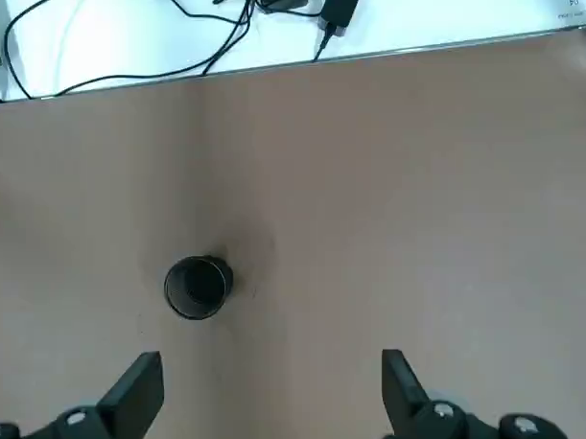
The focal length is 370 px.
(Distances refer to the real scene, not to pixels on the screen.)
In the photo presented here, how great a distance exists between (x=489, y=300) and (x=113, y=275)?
634 millimetres

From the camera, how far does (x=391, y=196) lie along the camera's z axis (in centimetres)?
63.0

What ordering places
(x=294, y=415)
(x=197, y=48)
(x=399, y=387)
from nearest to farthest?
1. (x=399, y=387)
2. (x=294, y=415)
3. (x=197, y=48)

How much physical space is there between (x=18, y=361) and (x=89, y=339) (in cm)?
11.9

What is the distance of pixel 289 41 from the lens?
652mm

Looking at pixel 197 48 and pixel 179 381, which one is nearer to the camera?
pixel 179 381

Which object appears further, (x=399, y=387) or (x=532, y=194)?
(x=532, y=194)

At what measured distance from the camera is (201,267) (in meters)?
0.588

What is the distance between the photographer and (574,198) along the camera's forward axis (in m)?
0.632

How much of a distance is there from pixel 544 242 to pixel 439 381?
298 millimetres

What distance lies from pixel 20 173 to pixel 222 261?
0.373 metres

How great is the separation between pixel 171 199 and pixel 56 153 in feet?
0.696

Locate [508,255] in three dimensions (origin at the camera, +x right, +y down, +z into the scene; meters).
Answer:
(0.368, 0.061, 0.626)

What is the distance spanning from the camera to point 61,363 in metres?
0.608

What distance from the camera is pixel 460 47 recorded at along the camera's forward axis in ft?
2.119

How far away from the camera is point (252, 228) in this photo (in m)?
0.626

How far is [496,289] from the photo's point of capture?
0.623 metres

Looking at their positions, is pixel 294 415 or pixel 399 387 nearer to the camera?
pixel 399 387

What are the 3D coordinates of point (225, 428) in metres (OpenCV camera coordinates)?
(-0.110, 0.345, 0.604)

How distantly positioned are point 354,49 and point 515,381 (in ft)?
2.074

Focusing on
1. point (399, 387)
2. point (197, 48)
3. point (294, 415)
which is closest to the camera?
point (399, 387)

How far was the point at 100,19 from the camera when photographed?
64.7 cm

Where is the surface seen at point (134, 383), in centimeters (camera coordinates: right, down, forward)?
(-5.0, 5.2, 11.6)
